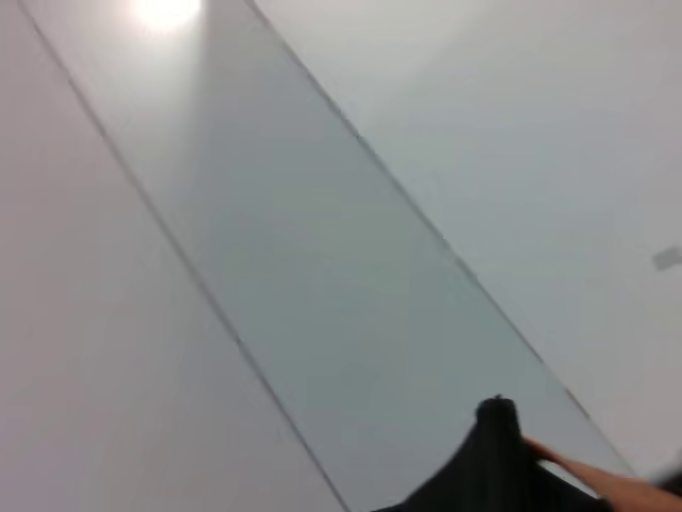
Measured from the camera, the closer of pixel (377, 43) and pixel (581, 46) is pixel (581, 46).
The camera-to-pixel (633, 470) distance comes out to 0.751 m.
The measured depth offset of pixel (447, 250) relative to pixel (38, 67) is 0.145 m.
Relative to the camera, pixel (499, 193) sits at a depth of 0.789 m.
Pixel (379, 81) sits 0.852 m from the camera.
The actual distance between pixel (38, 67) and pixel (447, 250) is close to 0.513 m.
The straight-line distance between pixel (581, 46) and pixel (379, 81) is 0.250 m.
